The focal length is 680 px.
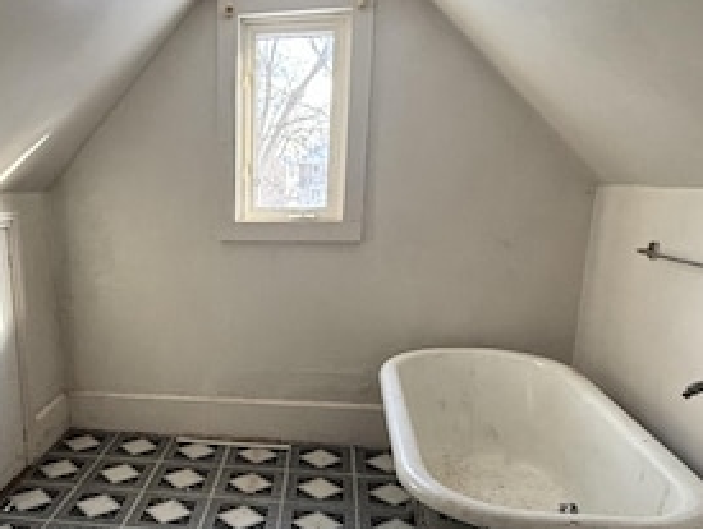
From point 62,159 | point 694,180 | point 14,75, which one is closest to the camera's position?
point 14,75

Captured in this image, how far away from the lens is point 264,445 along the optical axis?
3.18m

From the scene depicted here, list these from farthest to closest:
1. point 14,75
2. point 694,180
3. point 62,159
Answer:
point 62,159
point 694,180
point 14,75

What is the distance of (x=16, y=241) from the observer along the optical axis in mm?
2679

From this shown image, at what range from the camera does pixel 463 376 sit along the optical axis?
2885 millimetres

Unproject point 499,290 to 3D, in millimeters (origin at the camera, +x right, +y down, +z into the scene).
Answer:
(594, 141, 3183)

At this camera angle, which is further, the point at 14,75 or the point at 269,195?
the point at 269,195

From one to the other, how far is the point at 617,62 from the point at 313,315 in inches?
63.0

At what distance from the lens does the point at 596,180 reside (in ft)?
10.3

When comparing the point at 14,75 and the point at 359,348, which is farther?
the point at 359,348

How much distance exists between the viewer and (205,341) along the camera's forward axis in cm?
317

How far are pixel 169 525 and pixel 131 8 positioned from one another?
183cm

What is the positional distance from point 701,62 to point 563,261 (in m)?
1.52

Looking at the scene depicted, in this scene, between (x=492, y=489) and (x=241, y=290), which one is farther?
(x=241, y=290)

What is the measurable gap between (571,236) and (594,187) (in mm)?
207

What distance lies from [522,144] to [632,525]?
6.24ft

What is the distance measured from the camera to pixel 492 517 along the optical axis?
153 centimetres

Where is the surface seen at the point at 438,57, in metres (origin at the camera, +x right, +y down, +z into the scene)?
(0.30, -0.81, 3.07)

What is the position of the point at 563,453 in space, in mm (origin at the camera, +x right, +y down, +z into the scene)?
(721, 698, 2586)

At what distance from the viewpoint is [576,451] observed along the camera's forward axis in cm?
249

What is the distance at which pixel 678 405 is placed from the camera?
7.45 ft

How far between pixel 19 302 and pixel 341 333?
1450mm

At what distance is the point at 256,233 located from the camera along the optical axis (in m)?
3.10
